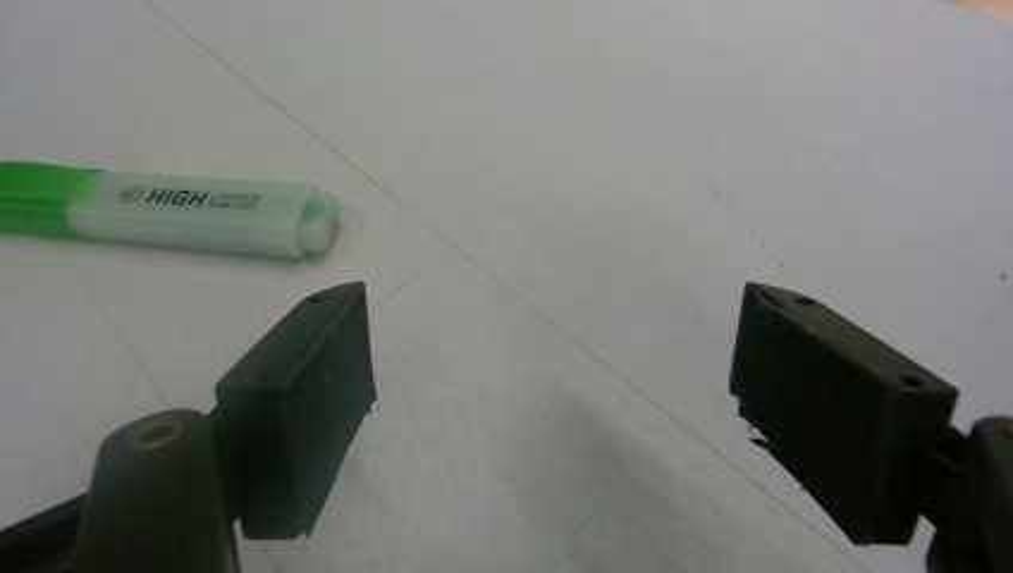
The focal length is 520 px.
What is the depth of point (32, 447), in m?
0.13
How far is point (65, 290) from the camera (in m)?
0.16
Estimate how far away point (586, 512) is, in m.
0.12
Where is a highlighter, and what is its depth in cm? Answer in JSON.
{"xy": [168, 216], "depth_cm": 16.0}
